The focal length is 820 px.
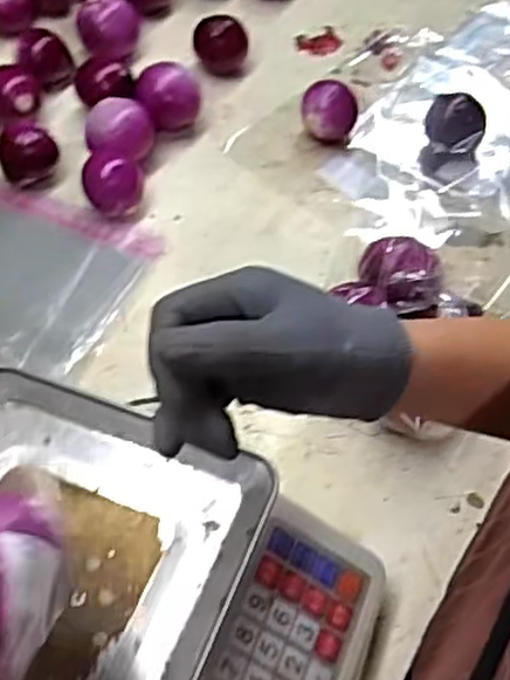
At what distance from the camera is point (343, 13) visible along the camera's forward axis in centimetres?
99.9

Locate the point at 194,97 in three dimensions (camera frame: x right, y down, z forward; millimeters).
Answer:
(-65, -261, 876)

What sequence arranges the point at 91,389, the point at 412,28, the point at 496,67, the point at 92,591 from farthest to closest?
the point at 412,28
the point at 496,67
the point at 91,389
the point at 92,591

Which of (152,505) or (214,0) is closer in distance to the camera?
(152,505)

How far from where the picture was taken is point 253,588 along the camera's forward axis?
1.762 ft

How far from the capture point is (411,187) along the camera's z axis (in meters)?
0.844

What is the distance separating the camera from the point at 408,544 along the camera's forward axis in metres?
0.628

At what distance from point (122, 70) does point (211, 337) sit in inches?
26.03

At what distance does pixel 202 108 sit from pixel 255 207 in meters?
0.145

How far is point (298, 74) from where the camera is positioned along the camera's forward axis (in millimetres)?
963

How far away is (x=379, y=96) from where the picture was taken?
2.967 feet

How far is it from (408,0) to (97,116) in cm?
44.5

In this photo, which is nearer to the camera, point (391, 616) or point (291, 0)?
point (391, 616)

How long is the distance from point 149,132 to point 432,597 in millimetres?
545

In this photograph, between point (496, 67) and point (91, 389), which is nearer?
point (91, 389)

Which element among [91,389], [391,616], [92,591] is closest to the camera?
[92,591]

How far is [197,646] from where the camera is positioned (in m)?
0.487

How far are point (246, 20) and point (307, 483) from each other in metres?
0.594

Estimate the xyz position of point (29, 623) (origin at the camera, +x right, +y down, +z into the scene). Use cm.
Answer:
(-10.1, 12.7, 37.2)

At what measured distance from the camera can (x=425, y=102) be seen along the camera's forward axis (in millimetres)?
924

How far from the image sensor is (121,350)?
0.743m

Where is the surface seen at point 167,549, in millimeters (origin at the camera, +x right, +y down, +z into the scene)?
(-56, 134, 531)

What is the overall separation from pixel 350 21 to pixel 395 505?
0.622 meters
